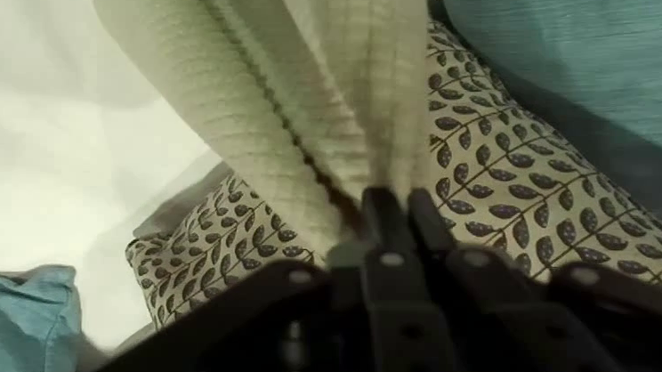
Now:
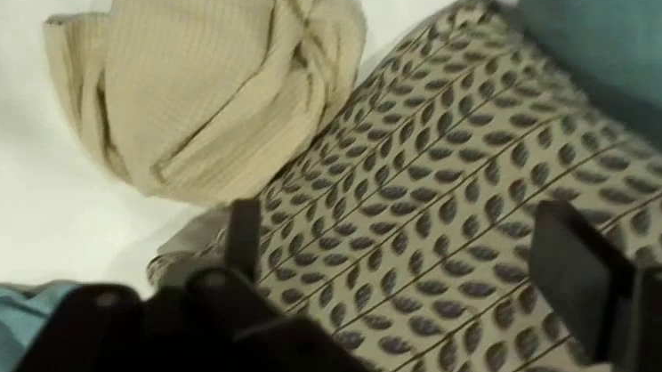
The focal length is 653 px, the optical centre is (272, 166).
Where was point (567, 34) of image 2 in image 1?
[485, 34]
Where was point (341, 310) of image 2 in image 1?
hidden
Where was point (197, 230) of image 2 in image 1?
[168, 214]
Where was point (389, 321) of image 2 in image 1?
hidden
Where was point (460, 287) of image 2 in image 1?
hidden
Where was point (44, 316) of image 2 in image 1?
[35, 299]
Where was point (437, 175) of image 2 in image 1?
hidden
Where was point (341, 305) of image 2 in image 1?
hidden
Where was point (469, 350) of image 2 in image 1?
hidden
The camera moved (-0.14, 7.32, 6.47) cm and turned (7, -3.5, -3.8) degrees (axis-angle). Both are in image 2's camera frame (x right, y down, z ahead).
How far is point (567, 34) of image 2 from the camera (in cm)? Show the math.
Match in image 1: (485, 34)
Lens distortion: small
Without the rotation = (485, 34) rotated by (-7, 3.5, 3.8) degrees = (532, 129)
Disparity in y = 129 − 34 = 95 px
Pixels from centre = 129 − 166 = -37 px
Depth = (focal length × move down − pixels from centre × move ahead) ÷ disparity = (653 × 7.32 − (-37) × 6.47) ÷ 95 = (4779.96 − (-239.39)) ÷ 95 = 5019.35 ÷ 95 = 52.8 cm
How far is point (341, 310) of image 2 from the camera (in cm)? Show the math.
Match in image 1: hidden, so can't triangulate
Depth by eye ≈ 43.9 cm
